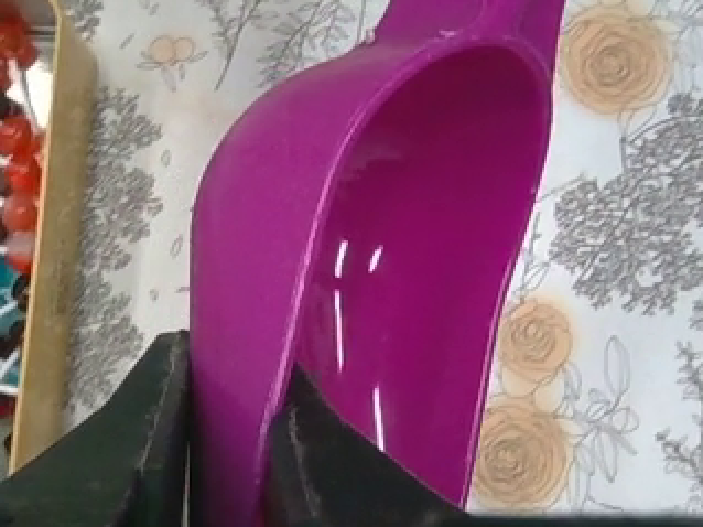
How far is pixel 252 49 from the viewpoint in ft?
1.044

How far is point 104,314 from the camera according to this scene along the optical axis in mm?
307

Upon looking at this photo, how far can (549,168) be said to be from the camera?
32.3cm

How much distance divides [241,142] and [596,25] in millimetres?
234

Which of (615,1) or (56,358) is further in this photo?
(615,1)

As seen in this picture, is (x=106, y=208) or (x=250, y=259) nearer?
(x=250, y=259)

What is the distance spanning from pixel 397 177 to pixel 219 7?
189 millimetres

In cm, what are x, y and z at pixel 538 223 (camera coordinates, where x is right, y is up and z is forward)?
(6.6, 1.4, 32.1)

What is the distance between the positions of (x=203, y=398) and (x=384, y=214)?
0.057 meters

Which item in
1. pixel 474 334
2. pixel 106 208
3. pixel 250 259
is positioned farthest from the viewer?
pixel 106 208

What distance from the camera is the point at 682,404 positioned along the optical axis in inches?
12.61

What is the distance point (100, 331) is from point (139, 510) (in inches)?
9.60

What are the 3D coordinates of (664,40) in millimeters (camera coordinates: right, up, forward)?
(113, 81, 330)

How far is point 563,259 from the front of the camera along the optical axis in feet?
1.053

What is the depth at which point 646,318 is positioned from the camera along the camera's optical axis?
32.2cm

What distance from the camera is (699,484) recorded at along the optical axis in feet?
1.045

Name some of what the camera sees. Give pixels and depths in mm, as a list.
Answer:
- purple scoop [395, 248]: 162 mm
- gold tin [67, 226]: 289 mm

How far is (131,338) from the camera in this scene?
1.007 feet
